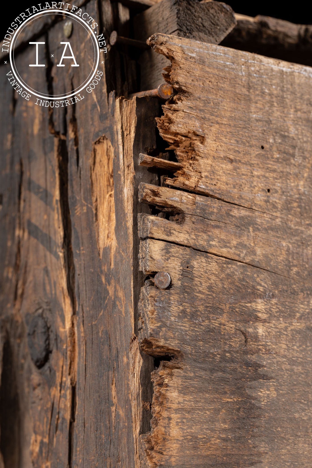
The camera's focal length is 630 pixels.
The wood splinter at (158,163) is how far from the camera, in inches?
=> 14 inches
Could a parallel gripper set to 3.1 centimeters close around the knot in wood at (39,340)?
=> Yep
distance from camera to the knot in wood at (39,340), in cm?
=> 42 centimeters
